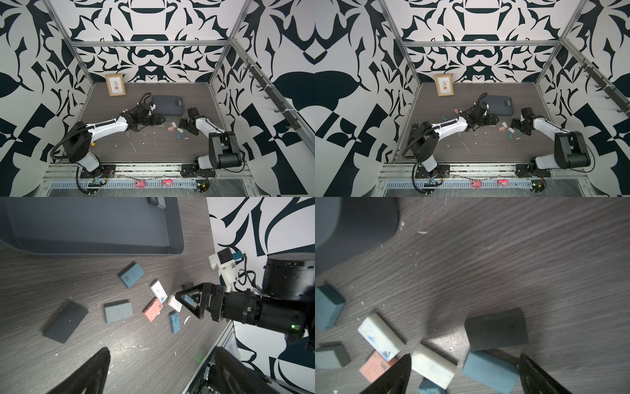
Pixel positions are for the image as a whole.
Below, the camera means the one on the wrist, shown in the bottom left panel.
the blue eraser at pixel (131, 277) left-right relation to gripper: Left
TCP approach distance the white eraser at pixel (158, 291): 0.161 m
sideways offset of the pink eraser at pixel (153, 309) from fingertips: 0.014 m to the left
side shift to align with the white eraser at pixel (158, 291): 0.004 m to the left
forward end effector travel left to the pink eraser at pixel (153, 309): 0.132 m
